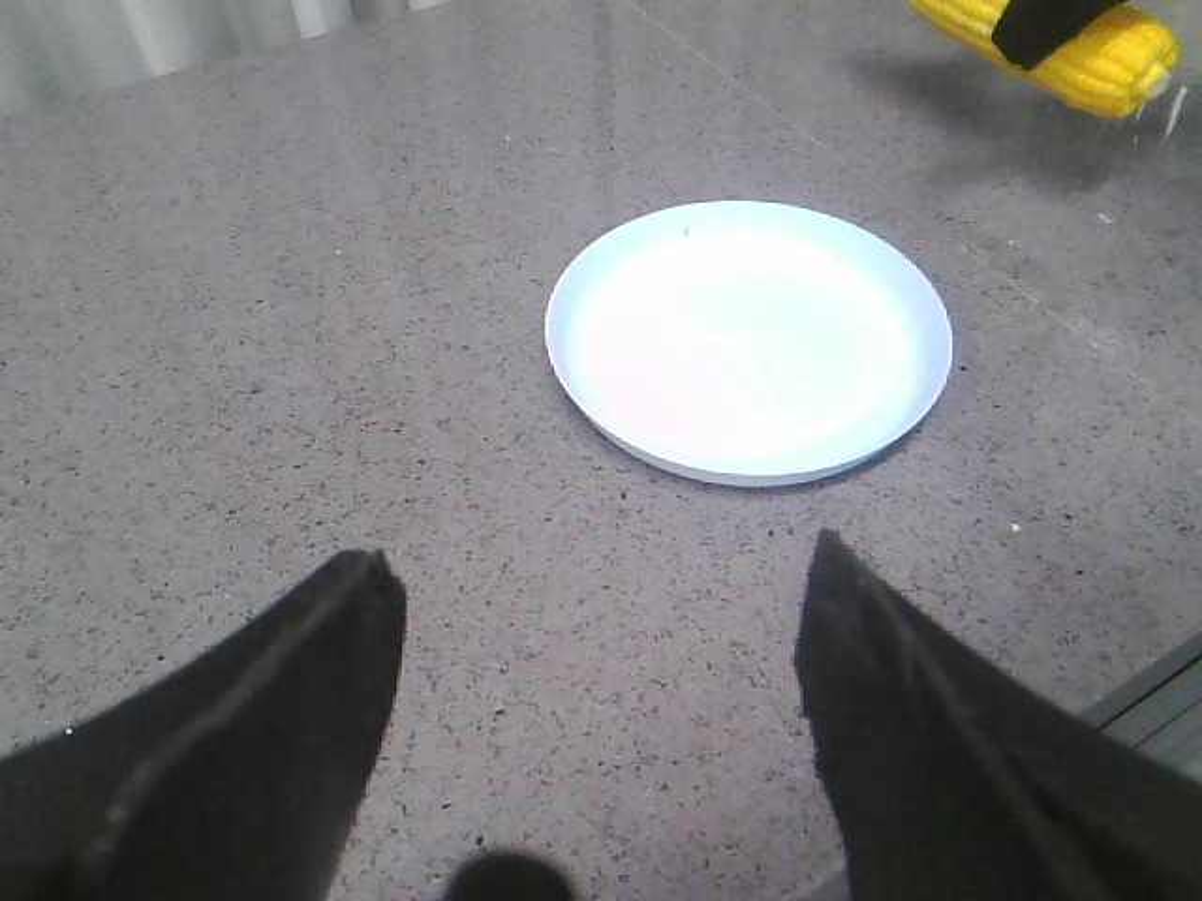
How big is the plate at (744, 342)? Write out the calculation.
True size ≈ 18.1 cm
Edges: (547, 343), (951, 343)
Size in the image = 951 - 547 = 404 px
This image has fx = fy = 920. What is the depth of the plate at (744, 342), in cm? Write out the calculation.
Depth = focal length · true size / size in the image = 920 · 18.1 / 404 = 41.2 cm
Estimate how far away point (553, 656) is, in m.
0.334
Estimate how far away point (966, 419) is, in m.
0.403
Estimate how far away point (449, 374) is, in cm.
43.2
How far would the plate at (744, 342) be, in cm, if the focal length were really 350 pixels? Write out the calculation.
Depth = focal length · true size / size in the image = 350 · 18.1 / 404 = 15.7 cm
